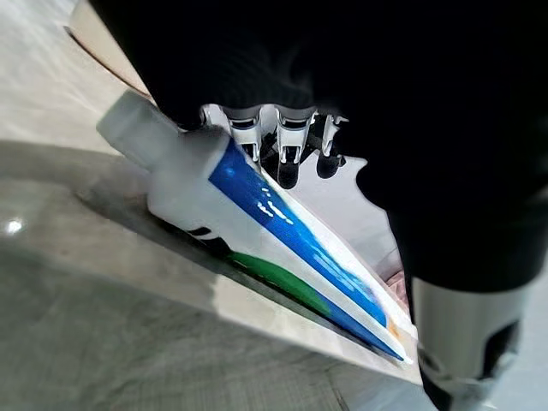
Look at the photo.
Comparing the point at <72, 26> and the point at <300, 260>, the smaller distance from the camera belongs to the point at <300, 260>.
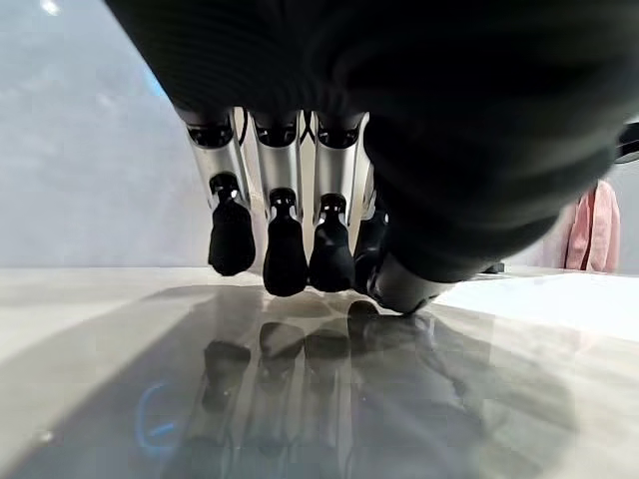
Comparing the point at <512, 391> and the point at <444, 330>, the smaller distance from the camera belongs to the point at <512, 391>.
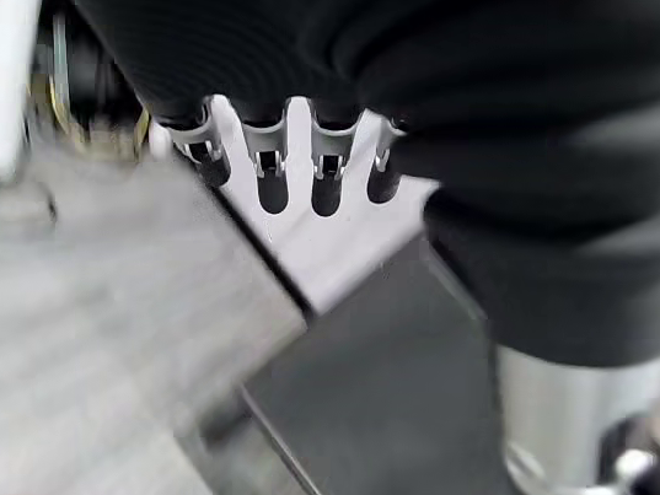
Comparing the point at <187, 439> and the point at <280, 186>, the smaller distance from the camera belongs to the point at <280, 186>.
